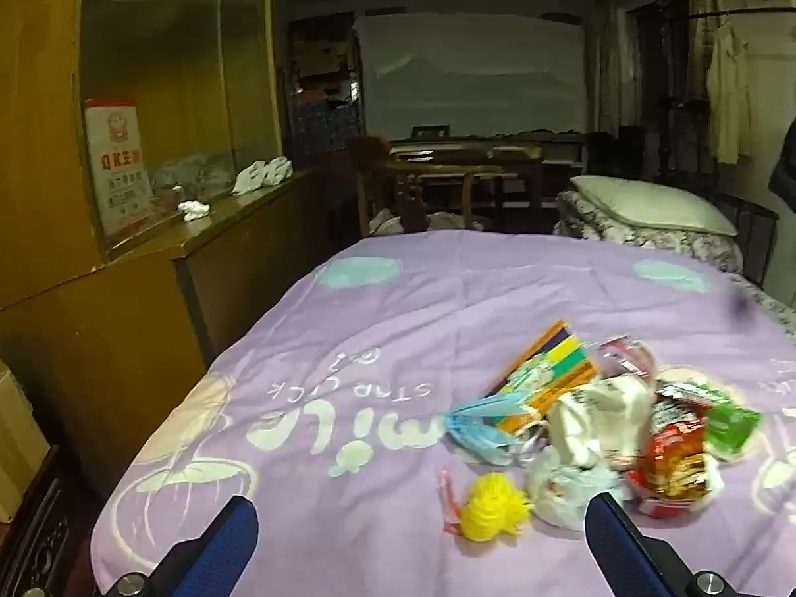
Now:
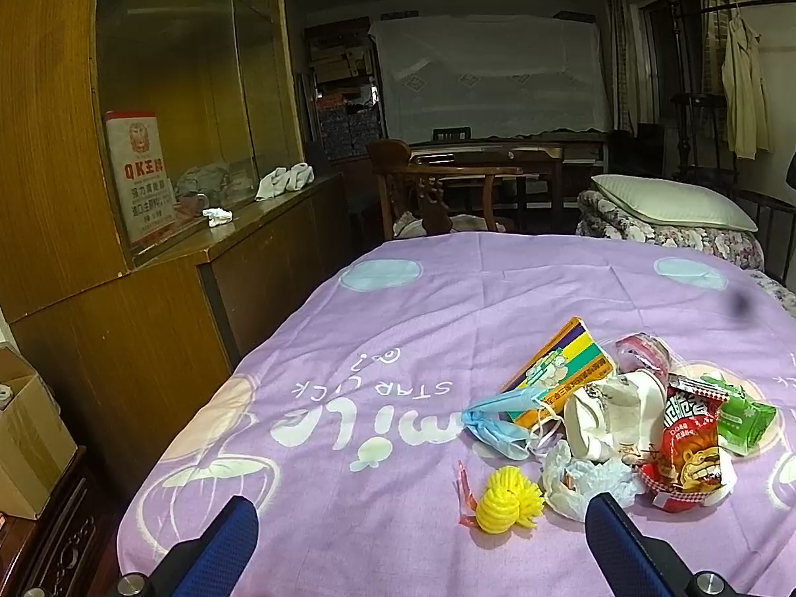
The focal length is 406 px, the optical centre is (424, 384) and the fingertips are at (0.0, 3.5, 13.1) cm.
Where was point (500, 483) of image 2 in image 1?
[486, 490]
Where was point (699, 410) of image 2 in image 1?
[686, 416]
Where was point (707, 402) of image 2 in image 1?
[694, 408]
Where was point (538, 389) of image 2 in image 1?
[524, 393]
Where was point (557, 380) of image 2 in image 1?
[542, 383]
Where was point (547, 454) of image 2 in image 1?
[532, 459]
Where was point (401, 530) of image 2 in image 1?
[384, 538]
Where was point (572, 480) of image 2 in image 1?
[558, 486]
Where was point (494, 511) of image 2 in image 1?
[479, 519]
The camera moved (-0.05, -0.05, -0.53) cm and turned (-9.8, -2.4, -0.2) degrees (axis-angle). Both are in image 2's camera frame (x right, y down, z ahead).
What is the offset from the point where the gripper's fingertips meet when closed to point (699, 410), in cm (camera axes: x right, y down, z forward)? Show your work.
In image 1: (686, 416)
Lens distortion: too large to triangulate
Depth ≈ 26.7 cm
Right of the camera ≈ 21.8 cm
Down from the camera ≈ 2.1 cm
From the fingertips = (right, down, depth) − fingertips = (21.8, 2.1, 26.7) − (0.0, 3.5, 13.1) = (21.8, -1.4, 13.6) cm
Would the fingertips close on that exact spot? no
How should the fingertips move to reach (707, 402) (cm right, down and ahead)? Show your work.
In image 1: (694, 408)
Lens distortion: too large to triangulate
Depth ≈ 26.9 cm
Right of the camera ≈ 22.8 cm
Down from the camera ≈ 1.5 cm
From the fingertips = (right, down, depth) − fingertips = (22.8, 1.5, 26.9) − (0.0, 3.5, 13.1) = (22.8, -2.0, 13.8) cm
Would the fingertips close on that exact spot? no
